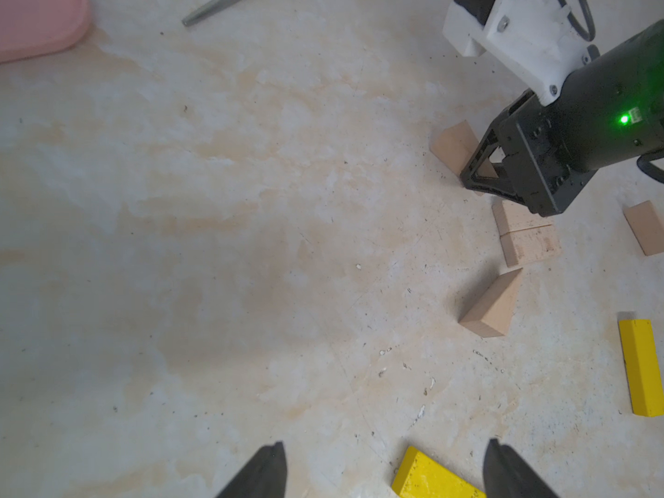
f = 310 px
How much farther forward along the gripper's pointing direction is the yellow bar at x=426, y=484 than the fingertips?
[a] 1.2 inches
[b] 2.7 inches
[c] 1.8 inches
b
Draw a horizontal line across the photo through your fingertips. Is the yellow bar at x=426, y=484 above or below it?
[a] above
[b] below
b
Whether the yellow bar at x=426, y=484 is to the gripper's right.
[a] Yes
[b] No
a
